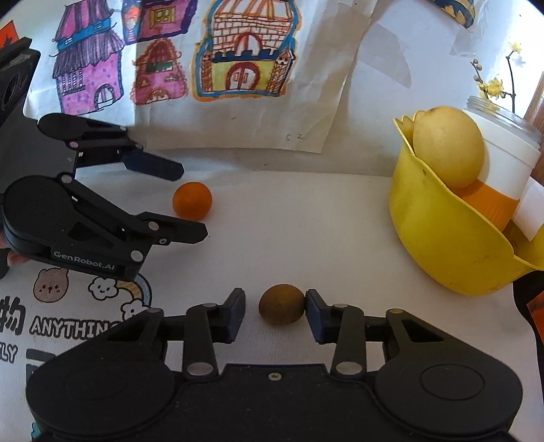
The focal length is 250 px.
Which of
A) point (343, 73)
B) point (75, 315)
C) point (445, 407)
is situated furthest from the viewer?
point (343, 73)

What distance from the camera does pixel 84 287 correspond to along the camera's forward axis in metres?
0.146

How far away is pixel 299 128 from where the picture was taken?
232 millimetres

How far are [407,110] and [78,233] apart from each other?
31.1 centimetres

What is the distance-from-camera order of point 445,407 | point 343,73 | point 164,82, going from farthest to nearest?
point 343,73, point 164,82, point 445,407

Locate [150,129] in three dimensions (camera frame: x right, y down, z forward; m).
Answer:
(-0.109, -0.093, 0.191)

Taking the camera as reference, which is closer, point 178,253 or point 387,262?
point 178,253

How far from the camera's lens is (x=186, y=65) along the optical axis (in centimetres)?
16.0

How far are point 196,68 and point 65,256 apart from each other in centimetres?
16.6

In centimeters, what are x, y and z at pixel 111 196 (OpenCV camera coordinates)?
(-15.5, -3.6, 20.4)

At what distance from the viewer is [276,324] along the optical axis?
0.152m

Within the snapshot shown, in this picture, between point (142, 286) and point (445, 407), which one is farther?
point (142, 286)

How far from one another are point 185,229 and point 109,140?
0.097m

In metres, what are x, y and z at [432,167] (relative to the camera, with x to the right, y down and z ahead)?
(0.105, -0.045, 0.142)

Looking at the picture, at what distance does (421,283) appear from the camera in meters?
0.201

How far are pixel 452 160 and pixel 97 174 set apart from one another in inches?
12.32

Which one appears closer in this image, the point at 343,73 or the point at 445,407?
the point at 445,407

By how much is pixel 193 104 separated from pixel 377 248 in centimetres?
20.6

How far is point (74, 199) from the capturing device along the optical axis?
0.354 feet

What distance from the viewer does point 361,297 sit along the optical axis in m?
0.184

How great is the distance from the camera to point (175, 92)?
0.175 meters

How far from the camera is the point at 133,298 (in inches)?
6.00

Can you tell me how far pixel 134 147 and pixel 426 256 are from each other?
257 mm
